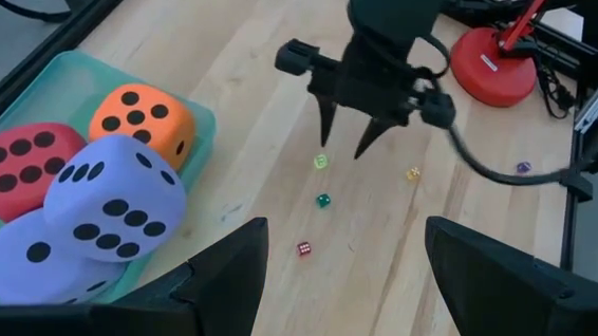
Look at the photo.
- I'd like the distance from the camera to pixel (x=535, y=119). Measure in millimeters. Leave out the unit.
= 547
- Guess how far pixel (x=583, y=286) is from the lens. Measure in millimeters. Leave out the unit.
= 59
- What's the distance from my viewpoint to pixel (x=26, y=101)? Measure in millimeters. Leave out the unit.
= 404
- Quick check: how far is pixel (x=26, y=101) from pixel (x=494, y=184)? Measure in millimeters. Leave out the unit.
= 613
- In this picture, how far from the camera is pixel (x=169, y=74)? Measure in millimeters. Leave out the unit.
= 464
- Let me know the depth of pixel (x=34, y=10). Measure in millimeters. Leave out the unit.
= 1383
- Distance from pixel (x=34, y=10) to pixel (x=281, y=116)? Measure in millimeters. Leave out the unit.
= 1470
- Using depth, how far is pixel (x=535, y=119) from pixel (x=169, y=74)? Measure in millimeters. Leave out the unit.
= 574
